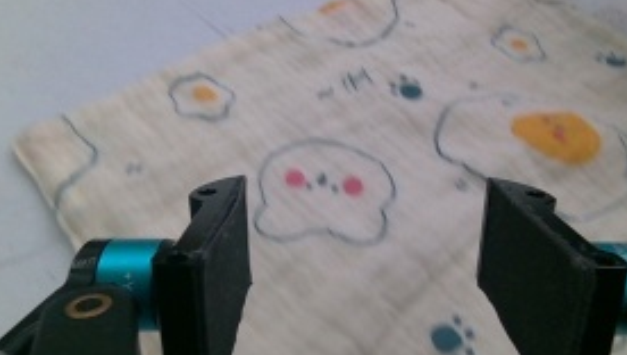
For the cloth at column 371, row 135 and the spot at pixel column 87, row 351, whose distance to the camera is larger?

It's the cloth at column 371, row 135.

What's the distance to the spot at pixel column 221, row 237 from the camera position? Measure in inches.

Around 3.3 in.

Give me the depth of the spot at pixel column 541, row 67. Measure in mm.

About 257 mm from the camera.

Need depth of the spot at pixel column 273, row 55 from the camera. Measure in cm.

The spot at pixel column 273, row 55 sits about 23.6 cm away.

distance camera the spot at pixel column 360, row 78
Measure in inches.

Around 9.2 in.

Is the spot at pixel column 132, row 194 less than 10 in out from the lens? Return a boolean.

true

